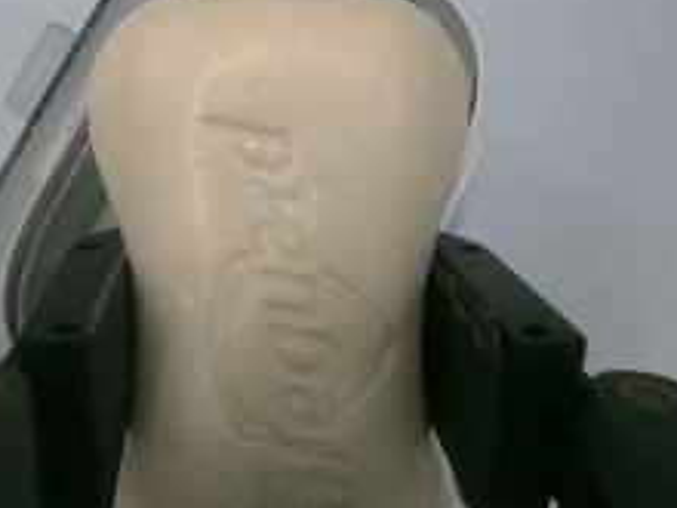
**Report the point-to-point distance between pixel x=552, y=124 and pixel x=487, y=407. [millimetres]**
Roughly 145 mm.

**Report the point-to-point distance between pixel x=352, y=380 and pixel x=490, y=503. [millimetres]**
Roughly 22 mm.

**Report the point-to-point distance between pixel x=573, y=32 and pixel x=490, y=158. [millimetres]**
Roughly 46 mm.

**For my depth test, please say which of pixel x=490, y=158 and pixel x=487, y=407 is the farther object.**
Pixel x=490, y=158.

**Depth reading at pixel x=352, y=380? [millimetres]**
Roughly 88 mm.

